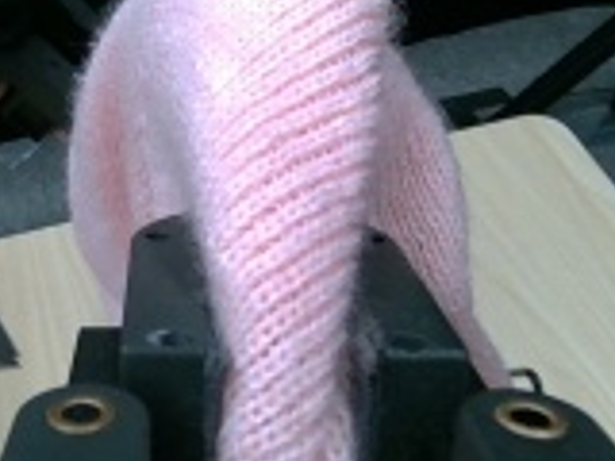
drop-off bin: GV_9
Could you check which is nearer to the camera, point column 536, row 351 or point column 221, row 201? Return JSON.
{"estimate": "point column 221, row 201"}
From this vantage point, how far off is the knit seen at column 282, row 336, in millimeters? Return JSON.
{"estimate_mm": 81}
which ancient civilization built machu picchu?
machu picchu was built by the inca.
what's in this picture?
a pink knitted fabric is bunched up and held in a dark gripper above a light wood surface.
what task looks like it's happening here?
picking up or handling a knitted fabric
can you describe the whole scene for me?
a soft pink knit with a ribbed texture hangs in folds at a black gripper that has brass-colored rings in its near corners. behind it is a pale wood-look tabletop with a rounded corner. the background past the table is dark and grayish.
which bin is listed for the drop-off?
GV_9
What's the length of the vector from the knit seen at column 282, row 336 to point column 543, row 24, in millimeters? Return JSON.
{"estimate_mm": 1743}
